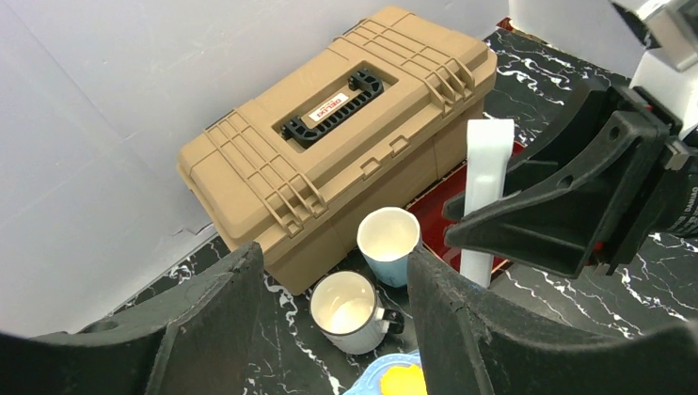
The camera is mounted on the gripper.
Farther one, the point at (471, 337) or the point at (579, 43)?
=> point at (579, 43)
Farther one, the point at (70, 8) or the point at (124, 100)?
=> point at (124, 100)
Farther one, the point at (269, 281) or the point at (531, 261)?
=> point at (269, 281)
